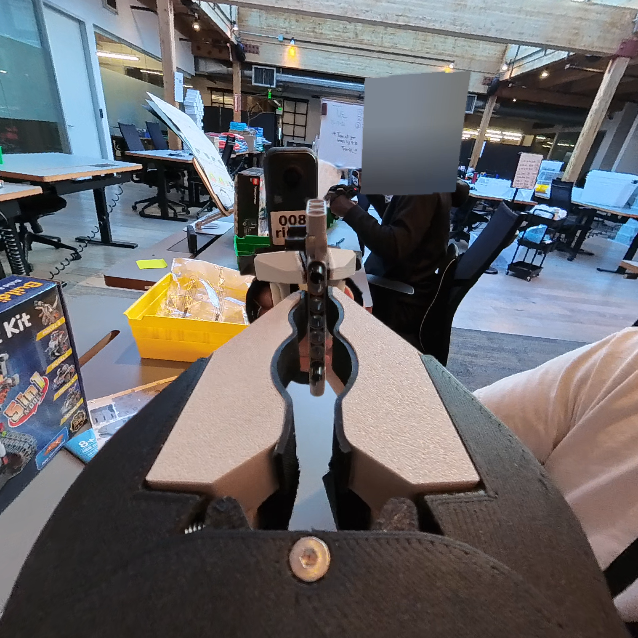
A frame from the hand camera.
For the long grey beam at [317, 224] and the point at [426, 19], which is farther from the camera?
The point at [426, 19]

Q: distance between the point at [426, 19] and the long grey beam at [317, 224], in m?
6.59 m

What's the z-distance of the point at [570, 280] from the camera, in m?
4.02 m

